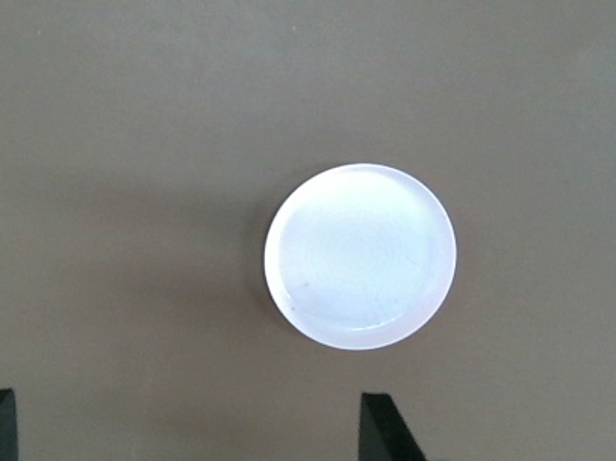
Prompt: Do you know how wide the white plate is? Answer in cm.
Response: 18 cm

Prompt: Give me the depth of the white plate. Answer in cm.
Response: 58 cm

